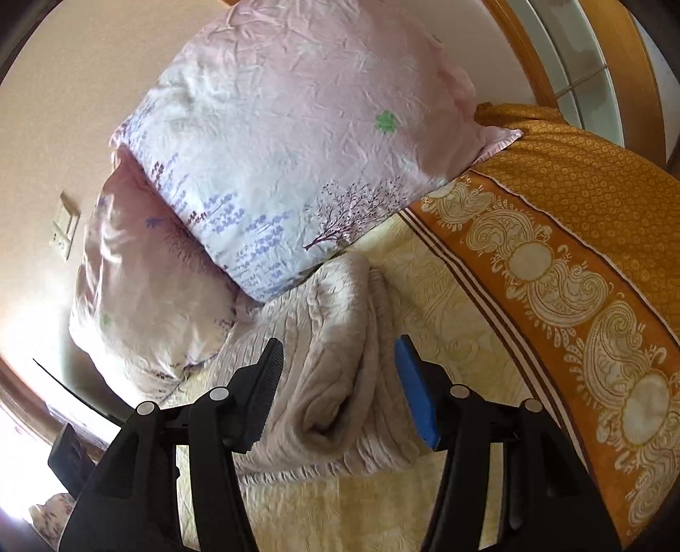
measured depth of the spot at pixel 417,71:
0.202 m.
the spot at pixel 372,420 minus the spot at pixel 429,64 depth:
-0.056 m.
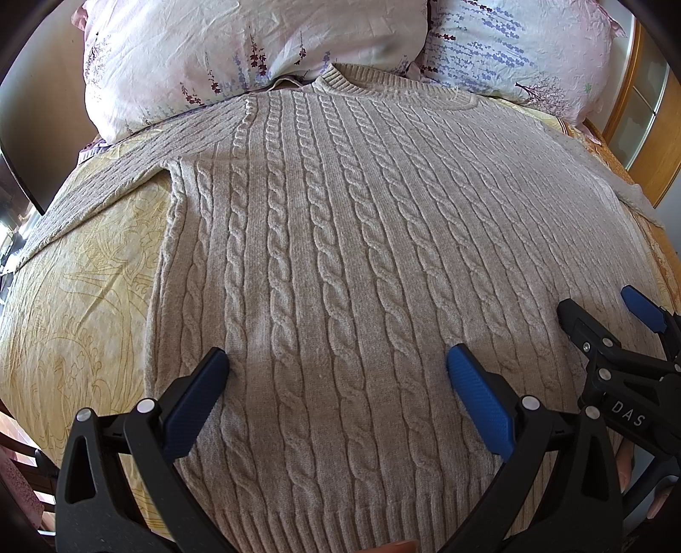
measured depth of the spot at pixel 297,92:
0.261 m.
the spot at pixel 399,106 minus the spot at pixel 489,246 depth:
0.109 m.
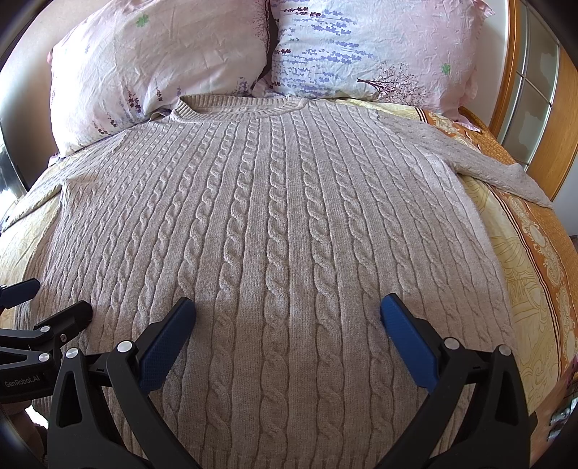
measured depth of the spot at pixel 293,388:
0.084 m.
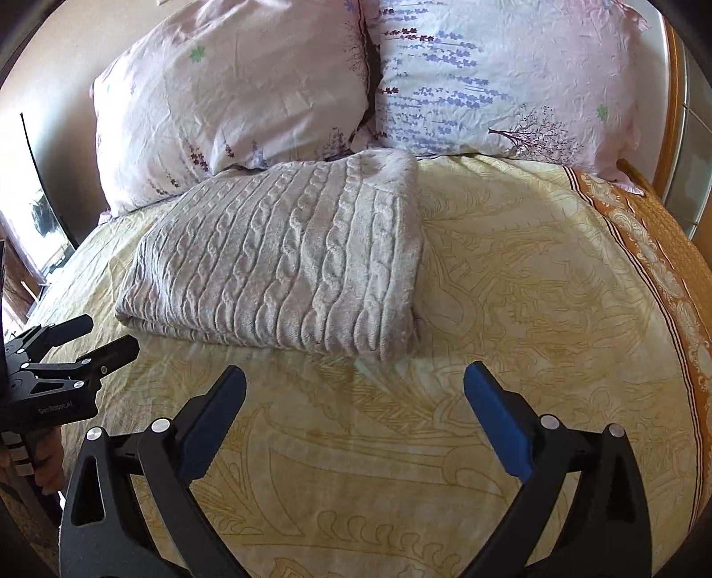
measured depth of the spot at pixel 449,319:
0.156 m.
